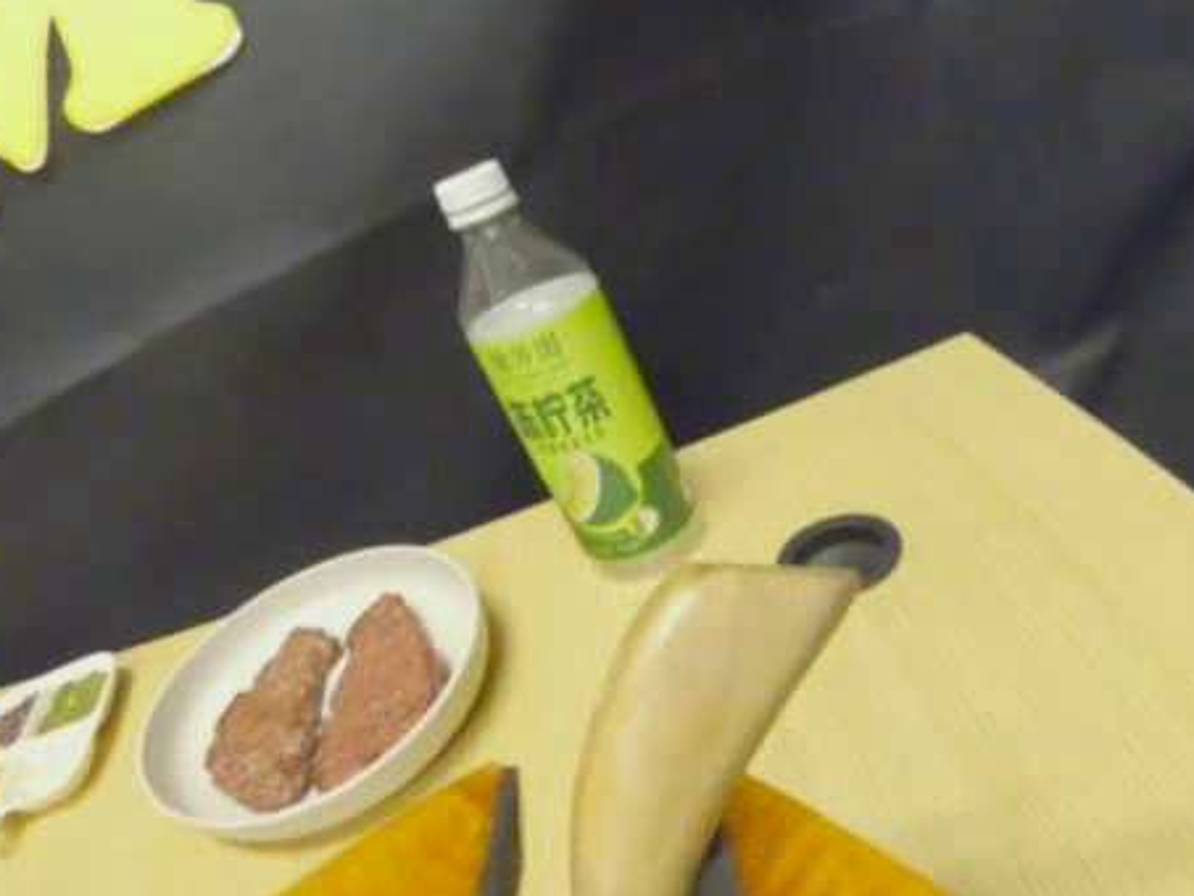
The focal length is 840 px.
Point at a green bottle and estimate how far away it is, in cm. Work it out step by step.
Position in the image: (568, 375)
Endpoints: (493, 397), (620, 334)
Apparent size = √((620 − 493)² + (397 − 334)²) = 142 px
Real size ≈ 6.5 cm
Depth = focal length × real size ÷ apparent size = 840 × 6.5 ÷ 142 = 38.5 cm
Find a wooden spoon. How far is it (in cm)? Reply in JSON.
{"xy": [660, 839], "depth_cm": 10.0}
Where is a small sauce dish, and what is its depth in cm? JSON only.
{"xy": [27, 741], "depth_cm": 45.3}
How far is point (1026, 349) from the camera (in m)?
0.602
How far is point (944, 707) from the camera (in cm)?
26.4
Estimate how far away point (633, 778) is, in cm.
10.1
